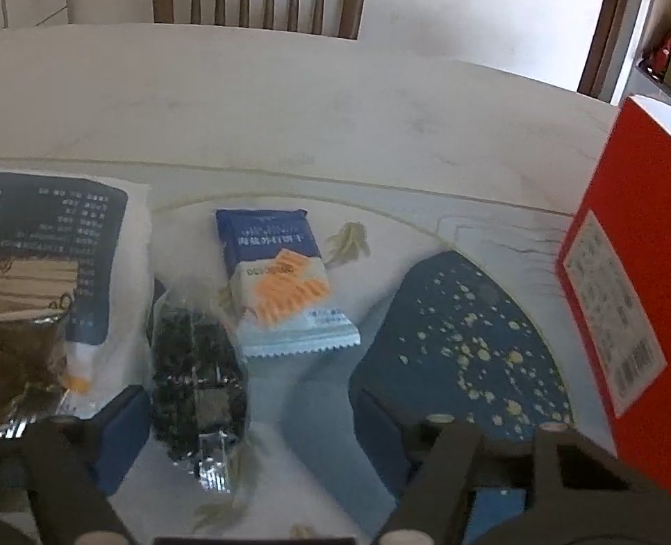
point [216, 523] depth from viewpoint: 14.9 cm
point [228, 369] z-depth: 15.5 cm
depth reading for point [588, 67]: 267.9 cm
